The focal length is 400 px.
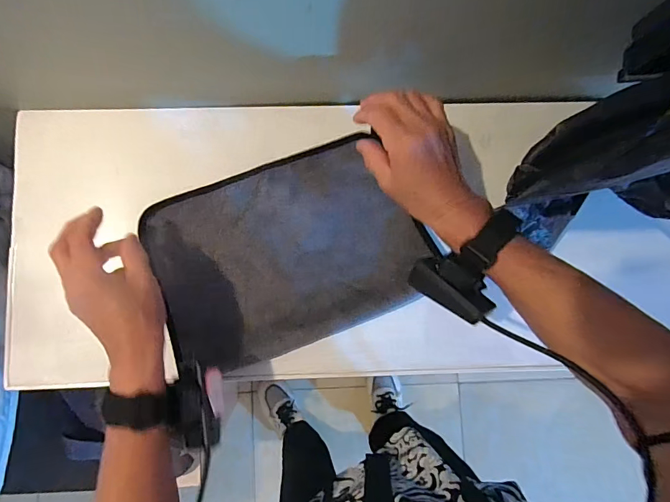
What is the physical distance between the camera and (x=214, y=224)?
42.0 centimetres

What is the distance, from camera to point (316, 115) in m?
0.465

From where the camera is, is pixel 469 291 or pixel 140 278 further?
pixel 469 291

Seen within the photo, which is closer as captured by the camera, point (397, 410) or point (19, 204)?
point (19, 204)

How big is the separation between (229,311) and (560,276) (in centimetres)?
29.5

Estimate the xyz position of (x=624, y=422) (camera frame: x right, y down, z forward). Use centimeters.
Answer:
(19.6, 11.8, 29.9)

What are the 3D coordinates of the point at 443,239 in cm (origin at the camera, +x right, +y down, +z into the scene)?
(8.8, -1.0, 34.3)

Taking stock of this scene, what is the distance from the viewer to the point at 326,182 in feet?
1.436

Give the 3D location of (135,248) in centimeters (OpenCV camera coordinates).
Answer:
(-17.0, -0.2, 32.5)

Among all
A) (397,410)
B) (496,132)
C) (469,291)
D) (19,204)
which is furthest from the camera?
(397,410)

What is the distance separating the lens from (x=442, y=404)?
3.769 ft

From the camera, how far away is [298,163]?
42.4 cm

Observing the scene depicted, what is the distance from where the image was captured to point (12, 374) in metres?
0.380

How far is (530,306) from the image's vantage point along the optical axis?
0.323 meters

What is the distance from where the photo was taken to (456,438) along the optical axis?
3.726 feet

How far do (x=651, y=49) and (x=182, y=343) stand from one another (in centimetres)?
41.3

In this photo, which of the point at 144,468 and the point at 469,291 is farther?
the point at 469,291

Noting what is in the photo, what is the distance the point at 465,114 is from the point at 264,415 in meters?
0.920

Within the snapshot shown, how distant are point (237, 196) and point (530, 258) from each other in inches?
11.00

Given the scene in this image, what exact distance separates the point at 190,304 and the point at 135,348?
0.118 m

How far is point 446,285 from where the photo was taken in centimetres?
35.2

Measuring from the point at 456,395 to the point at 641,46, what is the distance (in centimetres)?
107.9

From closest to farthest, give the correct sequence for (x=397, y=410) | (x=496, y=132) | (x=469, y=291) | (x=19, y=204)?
(x=469, y=291) < (x=19, y=204) < (x=496, y=132) < (x=397, y=410)
